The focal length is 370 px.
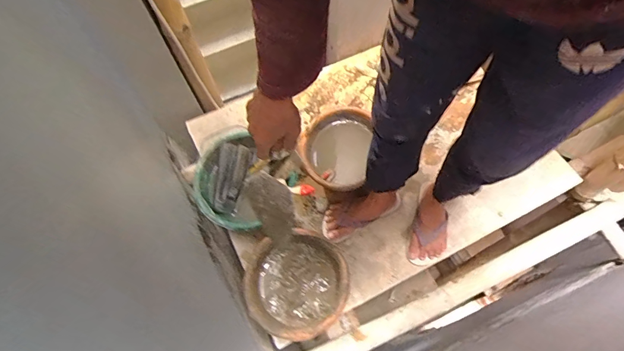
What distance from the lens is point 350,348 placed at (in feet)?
3.125

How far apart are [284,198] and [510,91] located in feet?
1.254

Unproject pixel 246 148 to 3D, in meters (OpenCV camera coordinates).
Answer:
(-0.175, -0.073, 0.996)

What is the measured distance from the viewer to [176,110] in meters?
1.162

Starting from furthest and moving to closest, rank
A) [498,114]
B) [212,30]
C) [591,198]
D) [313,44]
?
[212,30] > [591,198] > [498,114] > [313,44]

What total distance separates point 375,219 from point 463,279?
289mm

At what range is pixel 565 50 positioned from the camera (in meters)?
0.433

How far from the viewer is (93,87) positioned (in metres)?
0.842

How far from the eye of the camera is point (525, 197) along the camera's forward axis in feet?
3.532

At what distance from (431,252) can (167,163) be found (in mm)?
831

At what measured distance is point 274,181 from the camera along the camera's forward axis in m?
0.589

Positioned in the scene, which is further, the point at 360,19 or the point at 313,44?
the point at 360,19

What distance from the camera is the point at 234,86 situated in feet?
7.493

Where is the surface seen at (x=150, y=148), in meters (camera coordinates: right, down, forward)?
(-0.475, -0.079, 1.085)

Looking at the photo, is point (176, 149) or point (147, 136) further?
point (176, 149)

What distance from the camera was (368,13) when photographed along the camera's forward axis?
1.249 meters

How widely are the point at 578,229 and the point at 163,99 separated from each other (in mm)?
1280

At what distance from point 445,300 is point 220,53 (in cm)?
173.0

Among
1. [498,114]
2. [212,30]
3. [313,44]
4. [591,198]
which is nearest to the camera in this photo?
[313,44]

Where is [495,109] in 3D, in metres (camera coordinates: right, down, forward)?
(0.305, -0.110, 0.614)

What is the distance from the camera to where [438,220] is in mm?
1046

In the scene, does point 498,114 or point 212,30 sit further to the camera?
point 212,30

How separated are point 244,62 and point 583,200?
6.067 feet
